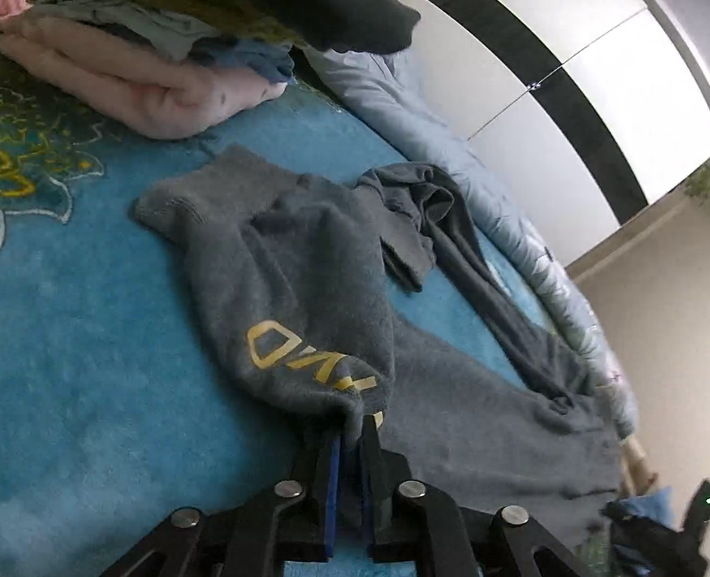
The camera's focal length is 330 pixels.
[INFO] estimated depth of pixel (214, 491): 9 cm
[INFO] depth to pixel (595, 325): 81 cm
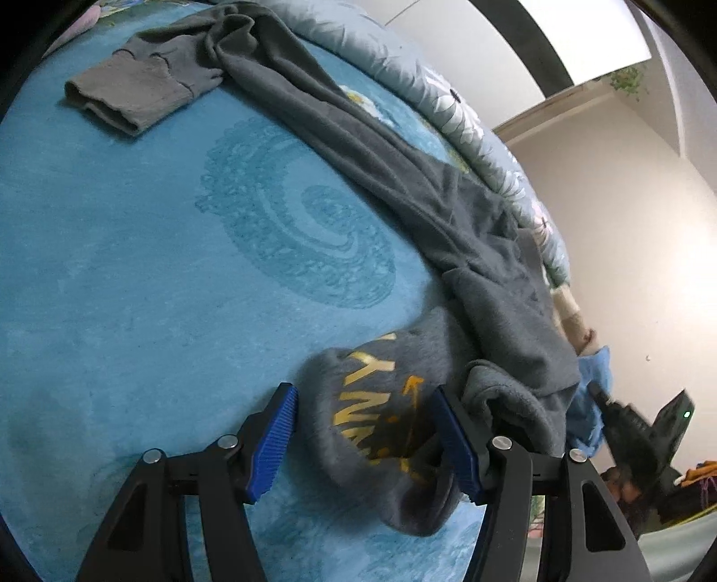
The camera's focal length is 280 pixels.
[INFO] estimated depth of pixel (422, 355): 15 cm
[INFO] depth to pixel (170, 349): 9 cm
